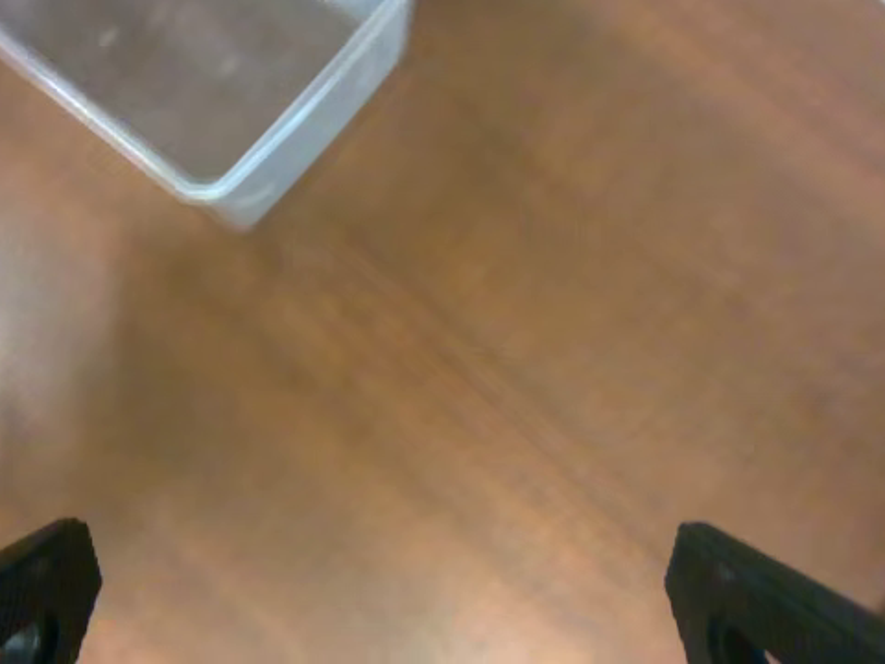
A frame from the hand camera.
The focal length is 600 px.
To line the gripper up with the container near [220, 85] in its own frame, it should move 4.2 inches to the left and 2.1 inches up.
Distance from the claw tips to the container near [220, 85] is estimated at 15.0 inches.
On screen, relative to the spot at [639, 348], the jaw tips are lower.
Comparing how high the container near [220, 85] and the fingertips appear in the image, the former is higher.
